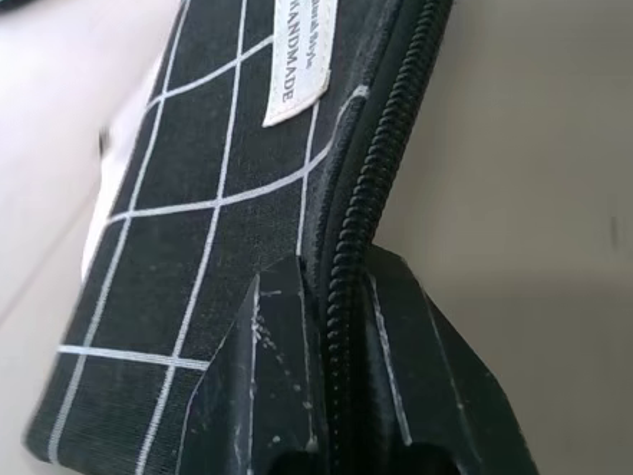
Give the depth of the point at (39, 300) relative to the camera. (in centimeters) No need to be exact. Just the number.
19
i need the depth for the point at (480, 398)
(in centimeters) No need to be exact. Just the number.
6
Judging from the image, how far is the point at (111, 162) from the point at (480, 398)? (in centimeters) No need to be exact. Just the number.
18
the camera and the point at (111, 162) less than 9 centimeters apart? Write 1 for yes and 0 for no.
0
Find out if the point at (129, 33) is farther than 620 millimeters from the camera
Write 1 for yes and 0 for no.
0
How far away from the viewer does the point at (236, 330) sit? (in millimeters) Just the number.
69
